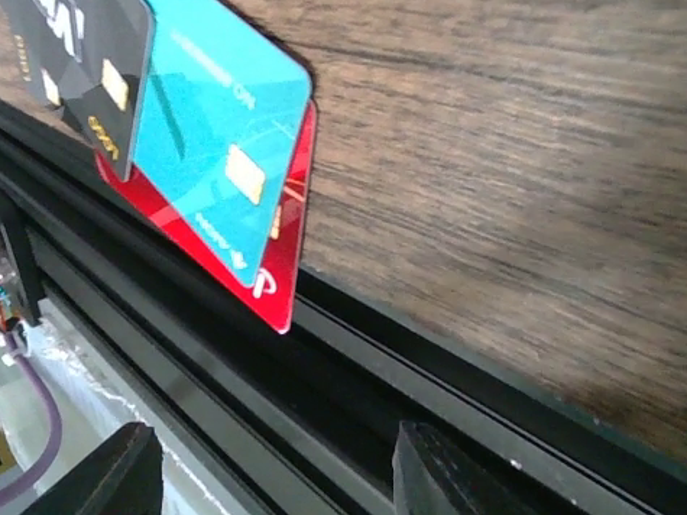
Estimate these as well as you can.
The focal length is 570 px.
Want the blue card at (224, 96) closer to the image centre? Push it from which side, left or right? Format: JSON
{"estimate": "left"}
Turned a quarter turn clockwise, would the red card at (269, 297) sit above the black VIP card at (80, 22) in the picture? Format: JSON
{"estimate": "no"}
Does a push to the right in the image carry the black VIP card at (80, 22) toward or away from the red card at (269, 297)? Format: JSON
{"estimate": "toward"}
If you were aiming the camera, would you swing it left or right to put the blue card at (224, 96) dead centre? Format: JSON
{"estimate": "left"}
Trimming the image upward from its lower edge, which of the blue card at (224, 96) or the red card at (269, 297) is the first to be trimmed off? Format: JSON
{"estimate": "the red card"}
